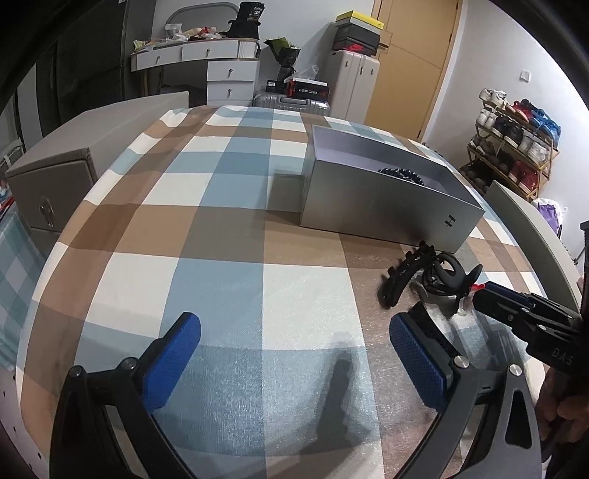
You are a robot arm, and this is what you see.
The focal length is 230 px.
farther of point 434,255 and point 158,82:
point 158,82
straight-line distance point 152,257 to point 412,76:
2501 mm
point 307,310 depth from viewpoint:
144 mm
viewer distance to point 219,338:
121 mm
point 412,76 or point 152,257 in front:
point 152,257
